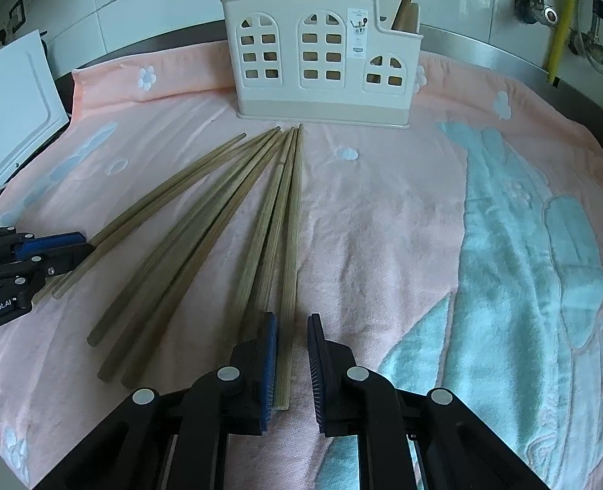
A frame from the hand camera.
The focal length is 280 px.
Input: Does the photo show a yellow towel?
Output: No.
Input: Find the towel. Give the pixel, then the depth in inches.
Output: [402, 225], 6.7 inches
